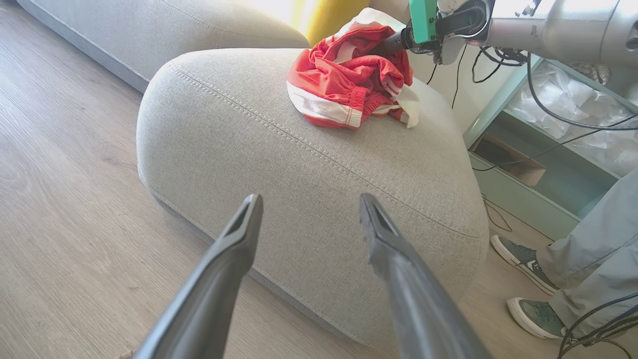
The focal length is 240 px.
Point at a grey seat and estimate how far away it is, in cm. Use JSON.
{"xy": [299, 164], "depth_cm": 29.6}
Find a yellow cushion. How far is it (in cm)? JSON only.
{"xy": [329, 18], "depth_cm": 92.4}
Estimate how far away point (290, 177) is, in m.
0.299
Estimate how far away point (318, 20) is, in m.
0.930
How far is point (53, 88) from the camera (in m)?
0.656
